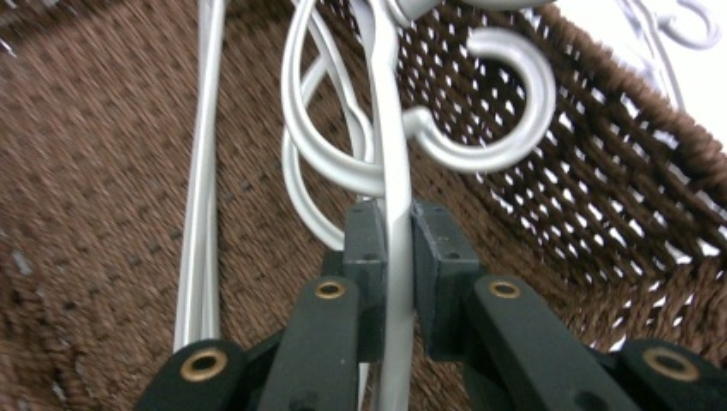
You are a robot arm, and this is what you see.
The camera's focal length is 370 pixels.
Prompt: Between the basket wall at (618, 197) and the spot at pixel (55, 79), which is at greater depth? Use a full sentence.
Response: Out of the basket wall at (618, 197) and the spot at pixel (55, 79), the one further from the camera is the spot at pixel (55, 79).

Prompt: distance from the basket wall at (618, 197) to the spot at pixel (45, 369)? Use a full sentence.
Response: The spot at pixel (45, 369) lies at a distance from the basket wall at (618, 197) of about 283 millimetres.

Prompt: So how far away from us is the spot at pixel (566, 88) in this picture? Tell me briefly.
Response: The depth of the spot at pixel (566, 88) is 160 millimetres.

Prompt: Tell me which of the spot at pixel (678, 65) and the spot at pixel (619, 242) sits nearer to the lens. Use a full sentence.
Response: The nearer to the camera, of the spot at pixel (678, 65) and the spot at pixel (619, 242), is the spot at pixel (619, 242).

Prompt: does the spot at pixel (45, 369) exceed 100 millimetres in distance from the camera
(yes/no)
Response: yes

